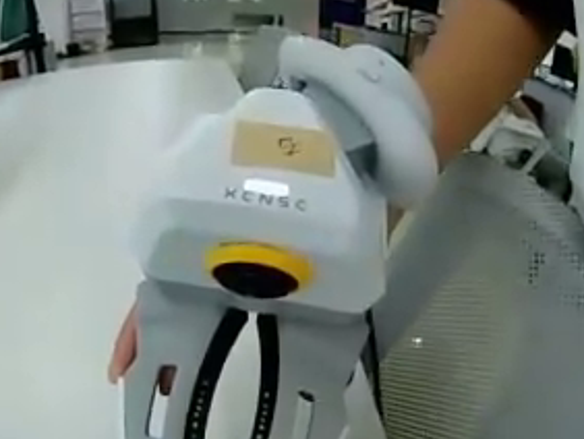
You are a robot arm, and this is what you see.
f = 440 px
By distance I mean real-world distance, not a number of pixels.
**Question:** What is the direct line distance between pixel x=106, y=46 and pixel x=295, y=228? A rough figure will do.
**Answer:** 645 centimetres.

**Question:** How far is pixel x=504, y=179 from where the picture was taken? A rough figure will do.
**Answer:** 27 centimetres.

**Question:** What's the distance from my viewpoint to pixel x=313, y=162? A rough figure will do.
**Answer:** 11 centimetres.

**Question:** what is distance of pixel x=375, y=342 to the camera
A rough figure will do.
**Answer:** 32 centimetres.

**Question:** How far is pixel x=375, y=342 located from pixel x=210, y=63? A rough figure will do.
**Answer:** 134 centimetres.

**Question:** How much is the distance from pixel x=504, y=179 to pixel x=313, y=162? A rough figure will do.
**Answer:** 21 centimetres.

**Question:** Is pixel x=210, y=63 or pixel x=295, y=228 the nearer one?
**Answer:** Pixel x=295, y=228.

